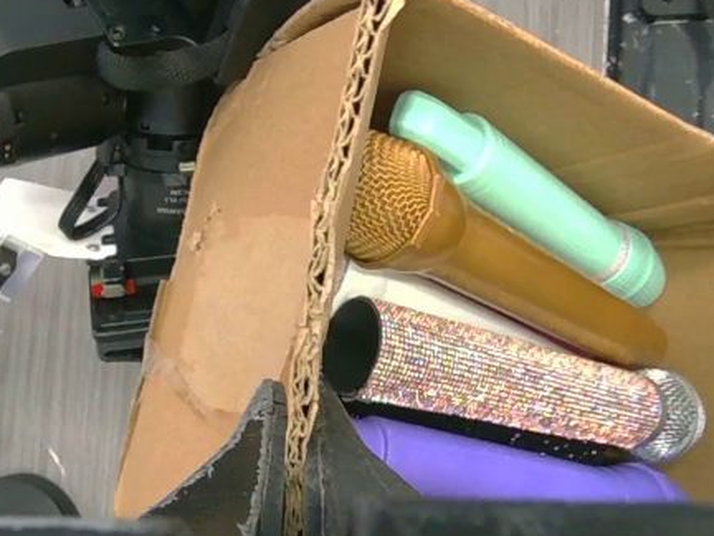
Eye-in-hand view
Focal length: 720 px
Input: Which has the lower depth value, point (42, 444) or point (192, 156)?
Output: point (192, 156)
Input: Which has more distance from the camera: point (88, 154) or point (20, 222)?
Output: point (88, 154)
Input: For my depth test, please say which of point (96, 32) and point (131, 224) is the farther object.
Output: point (131, 224)
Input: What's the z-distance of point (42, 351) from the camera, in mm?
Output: approximately 536 mm
